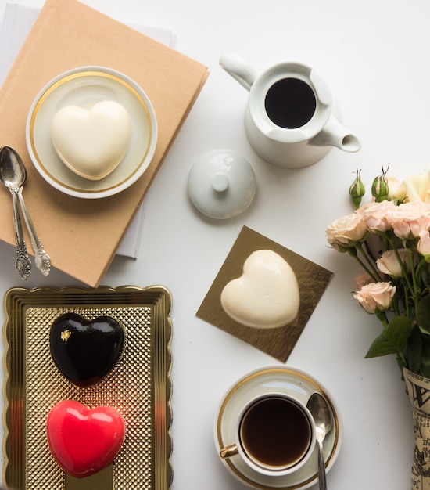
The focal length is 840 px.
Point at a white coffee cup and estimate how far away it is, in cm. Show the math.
Pixel: (273, 435)
Endpoints: (220, 456), (313, 419)
Size in pixels = √((313 − 220)² + (456 − 419)²) = 100 px
Actual size ≈ 11.1 cm
Distance = focal length × actual size / size in pixels = 840 × 11.1 / 100 = 93.2 cm
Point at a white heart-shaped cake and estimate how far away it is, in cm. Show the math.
Pixel: (91, 138)
Endpoints: (54, 147), (130, 127)
Size in pixels = √((130 − 54)² + (147 − 127)²) = 79 px
Actual size ≈ 8.3 cm
Distance = focal length × actual size / size in pixels = 840 × 8.3 / 79 = 88.3 cm
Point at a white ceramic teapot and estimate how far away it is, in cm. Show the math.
Pixel: (288, 113)
Endpoints: (223, 54), (354, 151)
Size in pixels = √((354 − 223)² + (151 − 54)²) = 163 px
Actual size ≈ 17.5 cm
Distance = focal length × actual size / size in pixels = 840 × 17.5 / 163 = 90.2 cm
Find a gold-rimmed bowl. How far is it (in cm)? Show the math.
Pixel: (88, 95)
Endpoints: (40, 172), (140, 88)
Size in pixels = √((140 − 40)² + (172 − 88)²) = 131 px
Actual size ≈ 14.2 cm
Distance = focal length × actual size / size in pixels = 840 × 14.2 / 131 = 91.1 cm
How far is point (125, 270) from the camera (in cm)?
98.7
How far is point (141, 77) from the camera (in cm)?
92.6
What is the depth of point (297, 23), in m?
0.99
